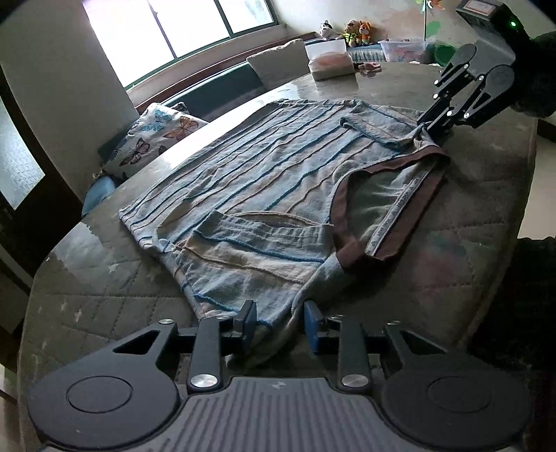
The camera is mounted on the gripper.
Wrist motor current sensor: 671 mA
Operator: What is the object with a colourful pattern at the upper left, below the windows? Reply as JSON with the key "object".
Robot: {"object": "cushion"}
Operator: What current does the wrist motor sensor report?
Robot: The wrist motor sensor reports 671 mA.
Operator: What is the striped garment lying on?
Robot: The striped garment is lying on the table.
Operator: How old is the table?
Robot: Can't tell from the photo.
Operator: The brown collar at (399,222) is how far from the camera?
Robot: 190 mm
